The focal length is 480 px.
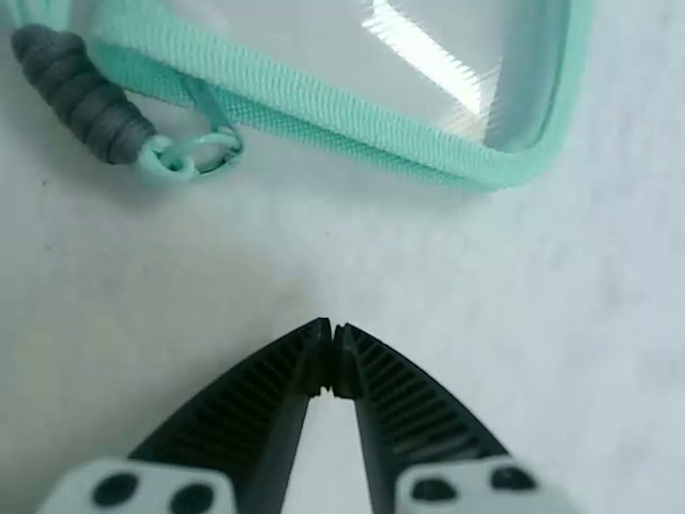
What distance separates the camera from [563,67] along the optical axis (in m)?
0.165

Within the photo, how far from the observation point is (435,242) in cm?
15.8

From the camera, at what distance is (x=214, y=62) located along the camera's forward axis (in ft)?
0.413

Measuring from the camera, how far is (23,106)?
0.446 feet

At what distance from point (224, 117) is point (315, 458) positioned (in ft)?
0.342

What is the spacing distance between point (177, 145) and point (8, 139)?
4.6 cm

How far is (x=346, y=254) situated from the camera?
0.153 m

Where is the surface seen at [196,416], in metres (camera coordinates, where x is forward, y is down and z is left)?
(0.097, 0.032, 0.032)

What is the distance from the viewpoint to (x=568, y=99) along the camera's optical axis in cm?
16.5

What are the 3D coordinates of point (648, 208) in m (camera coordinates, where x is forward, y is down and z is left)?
(0.169, -0.017, -0.102)

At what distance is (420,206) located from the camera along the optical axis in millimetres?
158

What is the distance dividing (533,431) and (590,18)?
5.64 inches

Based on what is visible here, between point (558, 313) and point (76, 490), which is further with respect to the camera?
point (558, 313)

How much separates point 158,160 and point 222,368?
0.205 ft

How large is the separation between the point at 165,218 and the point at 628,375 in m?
0.158

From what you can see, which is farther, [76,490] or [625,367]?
[625,367]

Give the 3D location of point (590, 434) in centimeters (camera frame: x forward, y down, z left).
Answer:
(16.1, 5.9, -7.8)

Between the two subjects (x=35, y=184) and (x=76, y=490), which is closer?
(x=76, y=490)

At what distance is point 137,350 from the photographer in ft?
0.457

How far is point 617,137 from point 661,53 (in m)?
0.039

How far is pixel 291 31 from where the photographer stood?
0.155m
